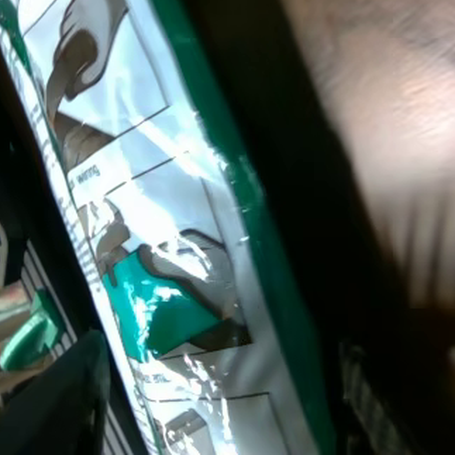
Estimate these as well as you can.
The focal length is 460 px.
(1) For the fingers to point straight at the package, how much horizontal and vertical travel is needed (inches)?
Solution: 0.0 to the right and 0.4 up
